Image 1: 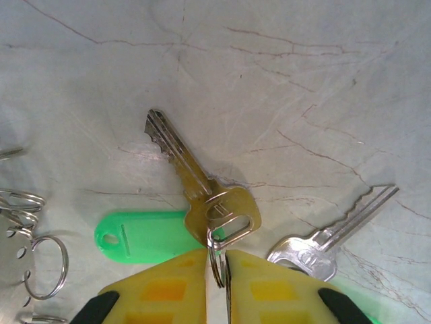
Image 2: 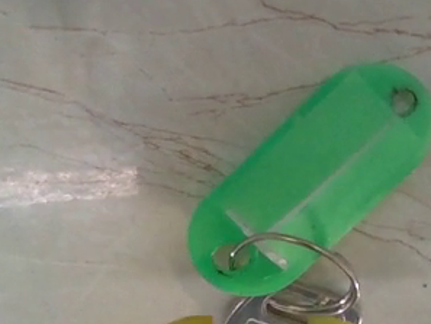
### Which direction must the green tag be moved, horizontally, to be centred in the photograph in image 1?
right

